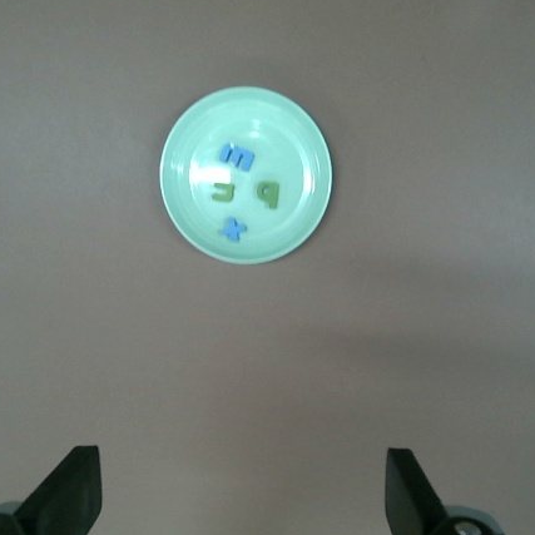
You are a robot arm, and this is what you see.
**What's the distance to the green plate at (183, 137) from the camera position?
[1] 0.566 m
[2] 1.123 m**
1

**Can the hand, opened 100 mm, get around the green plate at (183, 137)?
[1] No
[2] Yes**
1

